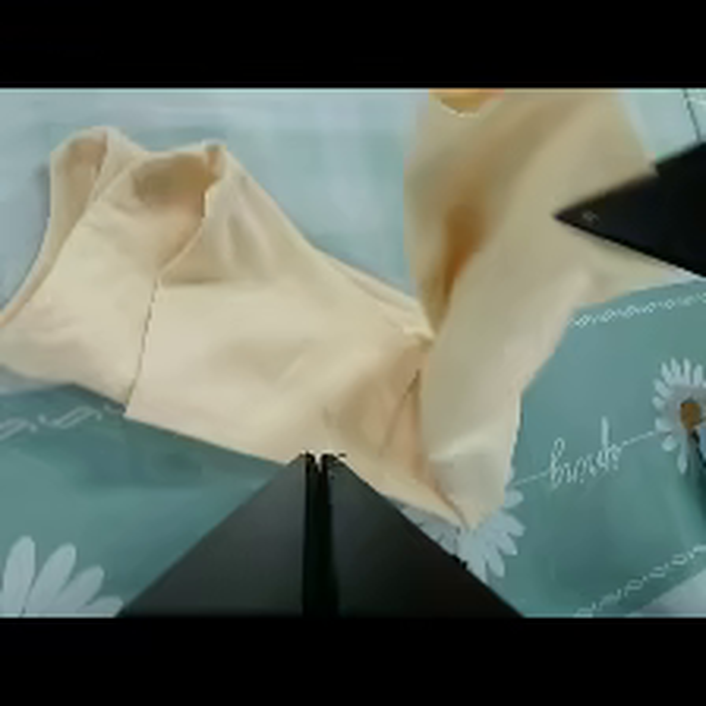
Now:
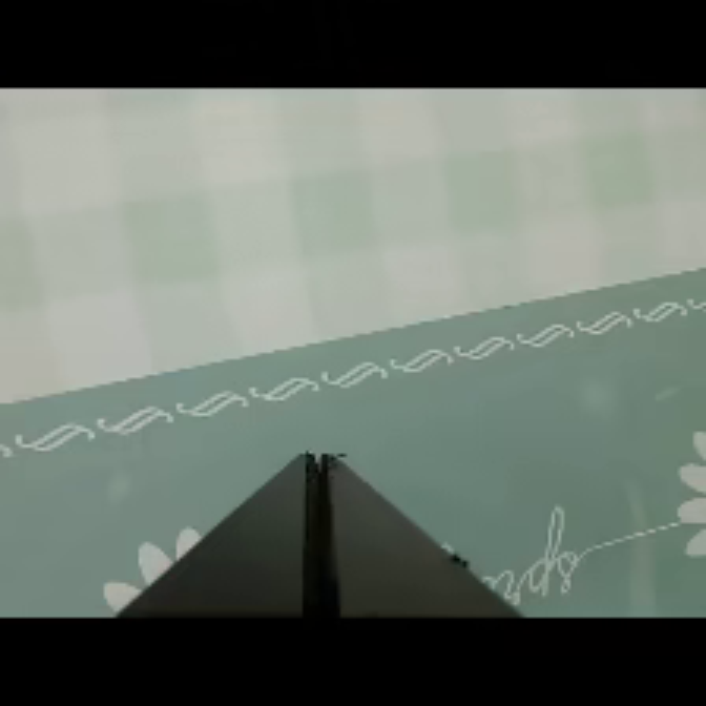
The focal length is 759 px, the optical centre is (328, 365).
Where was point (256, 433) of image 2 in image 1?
[41, 462]
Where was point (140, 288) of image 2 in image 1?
out of view
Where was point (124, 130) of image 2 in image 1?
out of view
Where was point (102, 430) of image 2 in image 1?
out of view
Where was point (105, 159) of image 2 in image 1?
out of view
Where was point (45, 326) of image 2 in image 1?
out of view
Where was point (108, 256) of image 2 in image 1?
out of view
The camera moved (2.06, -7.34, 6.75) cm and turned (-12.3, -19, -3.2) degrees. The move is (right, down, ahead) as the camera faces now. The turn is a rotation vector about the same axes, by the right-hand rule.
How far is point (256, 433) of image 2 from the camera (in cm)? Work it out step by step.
In image 1: (41, 462)
Lens distortion: small
With the camera's turn undone = (41, 462) rotated by (12.3, 19, 3.2) degrees = (306, 288)
Parallax in y = 288 - 433 = -145 px
Pixels from centre = 288 - 365 = -77 px
Depth = (focal length * move down - pixels from centre * move ahead) / parallax = (759 * (-7.34) - (-77) * 6.75) / (-145) = (-5571.06 - (-519.75)) / (-145) = -5051.31 / (-145) = 34.8 cm
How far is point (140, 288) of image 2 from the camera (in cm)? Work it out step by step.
In image 1: out of view, so can't triangulate
Estimated depth: about 33.4 cm
